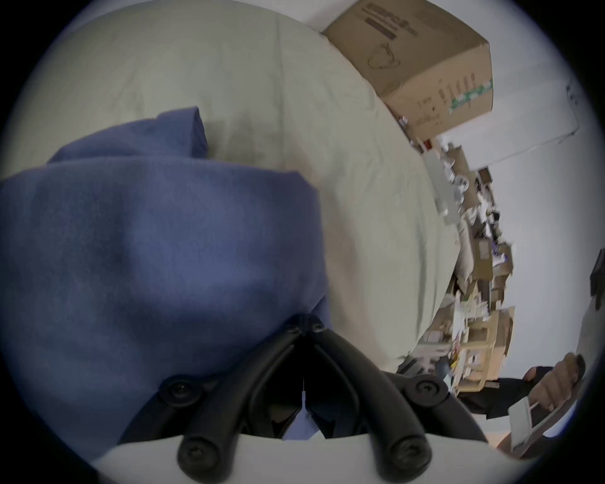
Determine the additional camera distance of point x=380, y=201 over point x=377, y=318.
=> 3.5 centimeters
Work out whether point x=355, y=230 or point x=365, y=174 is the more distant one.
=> Point x=365, y=174
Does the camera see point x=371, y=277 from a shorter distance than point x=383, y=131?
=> Yes
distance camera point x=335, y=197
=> 15.2 centimeters
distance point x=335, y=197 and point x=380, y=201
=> 8.2 centimeters
